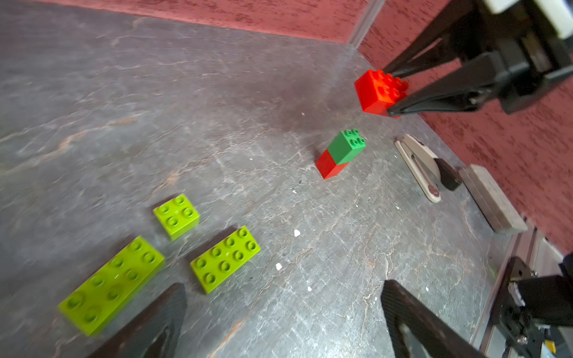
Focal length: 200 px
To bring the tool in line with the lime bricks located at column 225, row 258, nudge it left.
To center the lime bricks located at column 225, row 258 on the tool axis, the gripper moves 60 mm left and 71 mm down.
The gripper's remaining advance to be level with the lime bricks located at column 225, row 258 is 84 mm.
